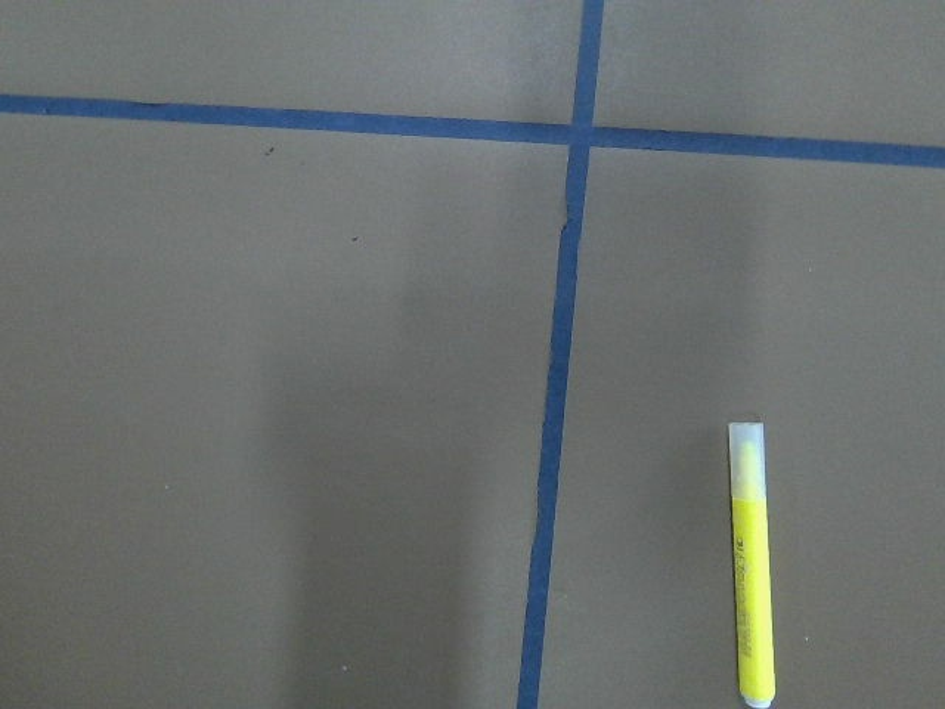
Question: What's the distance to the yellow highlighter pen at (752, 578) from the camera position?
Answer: About 12.7 inches.

